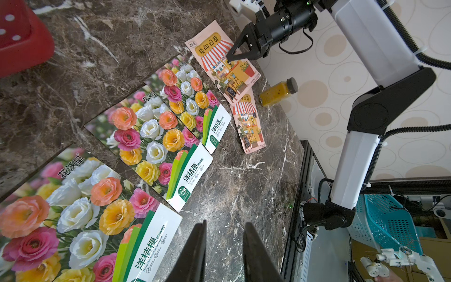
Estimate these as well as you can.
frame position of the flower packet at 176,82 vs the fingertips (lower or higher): Higher
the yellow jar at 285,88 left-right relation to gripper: Right
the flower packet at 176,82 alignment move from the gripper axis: 0.090 metres left / 0.044 metres up
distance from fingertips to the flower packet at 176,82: 0.274 metres
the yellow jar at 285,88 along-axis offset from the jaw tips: 0.404 metres
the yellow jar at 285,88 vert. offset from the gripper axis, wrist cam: 0.008 metres up
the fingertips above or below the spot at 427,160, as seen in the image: Below
